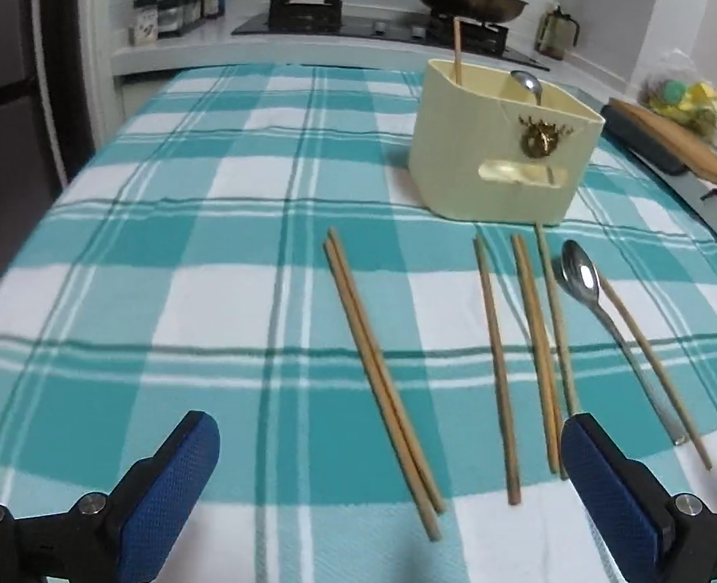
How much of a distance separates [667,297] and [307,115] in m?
0.496

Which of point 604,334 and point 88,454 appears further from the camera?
point 604,334

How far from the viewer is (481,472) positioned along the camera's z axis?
0.653 feet

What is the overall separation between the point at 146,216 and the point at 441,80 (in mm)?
289

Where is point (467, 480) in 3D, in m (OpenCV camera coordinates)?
(0.056, 0.100, 0.195)

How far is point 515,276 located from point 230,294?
0.224 metres

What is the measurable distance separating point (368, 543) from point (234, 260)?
22.0cm

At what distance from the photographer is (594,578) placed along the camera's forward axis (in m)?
0.148

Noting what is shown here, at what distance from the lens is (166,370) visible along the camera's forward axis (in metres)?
0.227

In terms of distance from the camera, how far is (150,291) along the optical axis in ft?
0.892

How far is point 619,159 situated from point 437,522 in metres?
0.699

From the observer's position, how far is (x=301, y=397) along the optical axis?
22.6 cm

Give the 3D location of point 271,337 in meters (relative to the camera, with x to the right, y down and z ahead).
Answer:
(-0.055, 0.029, 0.255)

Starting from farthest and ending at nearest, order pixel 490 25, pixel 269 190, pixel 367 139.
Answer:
pixel 490 25
pixel 367 139
pixel 269 190

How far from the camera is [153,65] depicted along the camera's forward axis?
67.0cm

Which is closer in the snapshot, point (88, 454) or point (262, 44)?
point (88, 454)

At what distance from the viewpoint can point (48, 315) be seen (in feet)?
0.797

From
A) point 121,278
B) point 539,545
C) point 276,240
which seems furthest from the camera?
point 276,240

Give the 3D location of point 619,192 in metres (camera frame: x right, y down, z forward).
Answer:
(0.364, -0.142, 0.482)

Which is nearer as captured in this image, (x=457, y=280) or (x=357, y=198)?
(x=457, y=280)

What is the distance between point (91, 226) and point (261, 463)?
10.86 inches

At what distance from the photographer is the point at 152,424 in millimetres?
201

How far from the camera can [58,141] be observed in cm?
67.5
